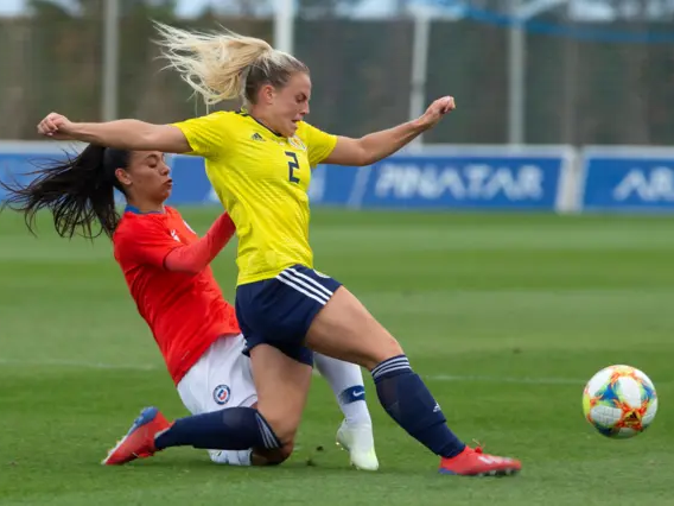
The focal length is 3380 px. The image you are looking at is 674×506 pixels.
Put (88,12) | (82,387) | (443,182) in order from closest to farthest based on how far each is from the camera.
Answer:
(82,387)
(443,182)
(88,12)

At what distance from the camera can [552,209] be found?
6013cm

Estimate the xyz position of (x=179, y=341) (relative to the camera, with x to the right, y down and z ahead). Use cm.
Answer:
(-69, 39, 1471)

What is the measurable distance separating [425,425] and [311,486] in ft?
2.11

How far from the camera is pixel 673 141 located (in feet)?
228

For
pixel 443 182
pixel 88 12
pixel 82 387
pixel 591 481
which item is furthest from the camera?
pixel 88 12

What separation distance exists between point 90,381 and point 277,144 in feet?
18.6

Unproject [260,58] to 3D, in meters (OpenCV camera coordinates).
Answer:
(-0.31, -0.80, 13.89)

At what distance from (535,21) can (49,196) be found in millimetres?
58229

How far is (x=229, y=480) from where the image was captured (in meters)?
13.1

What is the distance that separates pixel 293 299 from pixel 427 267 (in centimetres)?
2305

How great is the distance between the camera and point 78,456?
1431 centimetres

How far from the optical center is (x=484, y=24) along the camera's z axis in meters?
72.9

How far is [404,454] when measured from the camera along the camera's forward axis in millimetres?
14602

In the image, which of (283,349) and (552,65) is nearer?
(283,349)

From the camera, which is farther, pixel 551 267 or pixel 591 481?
pixel 551 267

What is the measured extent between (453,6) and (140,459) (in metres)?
59.6

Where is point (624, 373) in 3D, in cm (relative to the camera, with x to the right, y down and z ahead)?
(121, 51, 1417)

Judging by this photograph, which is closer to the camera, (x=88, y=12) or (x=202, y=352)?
(x=202, y=352)

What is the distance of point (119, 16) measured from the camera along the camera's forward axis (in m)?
76.5

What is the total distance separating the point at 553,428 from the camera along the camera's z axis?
15985 mm

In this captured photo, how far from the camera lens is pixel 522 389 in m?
18.7

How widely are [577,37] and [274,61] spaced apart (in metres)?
58.0
